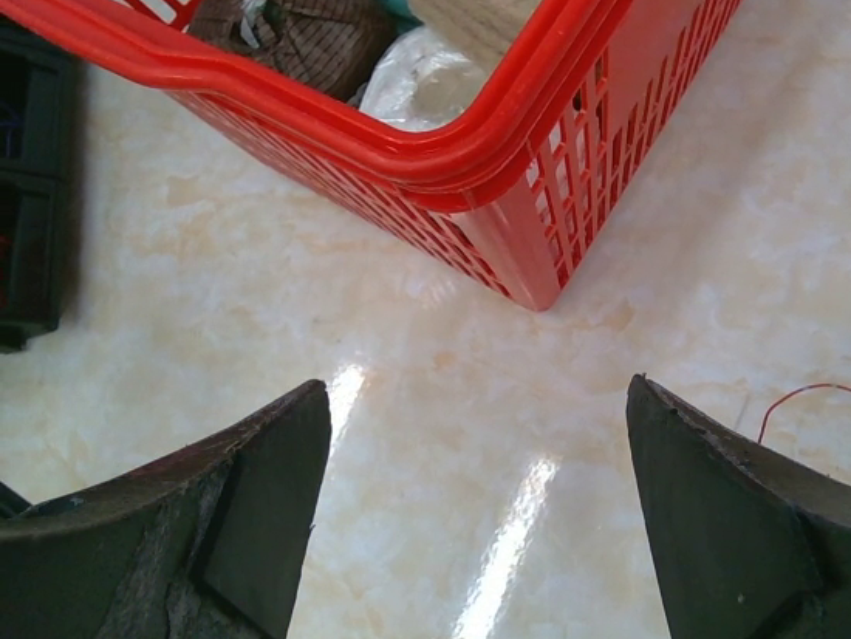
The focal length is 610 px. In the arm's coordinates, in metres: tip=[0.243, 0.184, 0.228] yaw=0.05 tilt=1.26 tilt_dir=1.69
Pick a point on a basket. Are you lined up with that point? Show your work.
Basket: at (576, 126)
Going straight down, the gripper lands at: (563, 481)
Offset right in the picture ~ 0.026 m
Offset up in the picture ~ 0.107 m
Picture right, in the arm's axes = (cos(yaw), sin(yaw)) = (cos(0.05), sin(0.05)) = (0.999, 0.050)
Picture up, in the arm's axes = (-sin(yaw), cos(yaw)) = (-0.050, 0.999)
Move = offset right * picture right + offset up * picture up = 0.026 * (0.999, 0.050) + 0.107 * (-0.050, 0.999) = (0.021, 0.108) m
New position = tip + move = (0.243, 0.184) + (0.021, 0.108) = (0.264, 0.292) m
Distance to move = sqrt(0.021**2 + 0.108**2) = 0.110 m
Lined up (within 0.02 m)? 0.110 >= 0.02, so no
